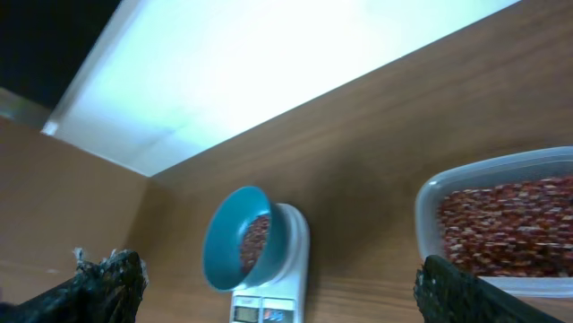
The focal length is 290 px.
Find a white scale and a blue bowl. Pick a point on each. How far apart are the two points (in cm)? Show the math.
White scale: pixel (269, 303), depth ≈ 45.5 cm
Blue bowl: pixel (247, 205), depth ≈ 52.9 cm
Offset across the image ≈ 15.1 cm
Depth offset = 52.9 − 45.5 = 7.4 cm
Distance = √(offset across the image² + depth offset²) = √(15.1² + 7.4²) = 16.8 cm
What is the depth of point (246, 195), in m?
0.511
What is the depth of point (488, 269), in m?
0.270
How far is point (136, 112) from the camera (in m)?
0.806
